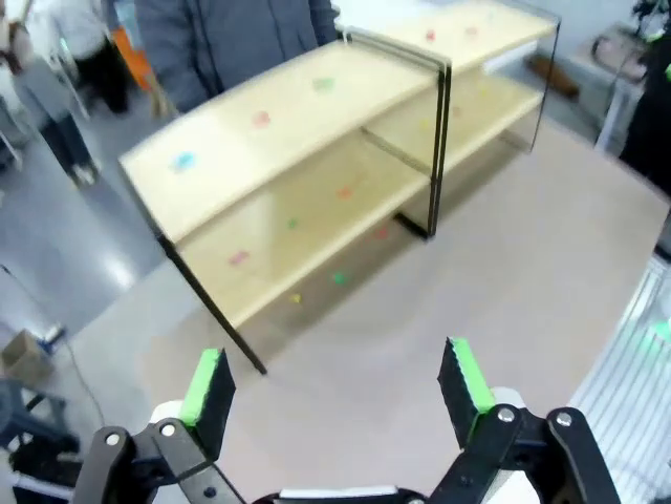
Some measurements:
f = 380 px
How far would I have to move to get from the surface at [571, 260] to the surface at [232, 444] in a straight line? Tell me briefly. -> Roughly 730 mm.
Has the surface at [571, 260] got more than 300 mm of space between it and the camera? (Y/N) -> Y
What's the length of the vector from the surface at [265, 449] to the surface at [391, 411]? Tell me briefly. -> ~211 mm
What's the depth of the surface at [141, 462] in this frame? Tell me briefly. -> Maybe 83 mm.
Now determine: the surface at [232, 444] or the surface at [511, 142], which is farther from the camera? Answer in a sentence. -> That's the surface at [511, 142].
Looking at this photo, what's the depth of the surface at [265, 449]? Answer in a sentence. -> Its depth is about 552 mm.
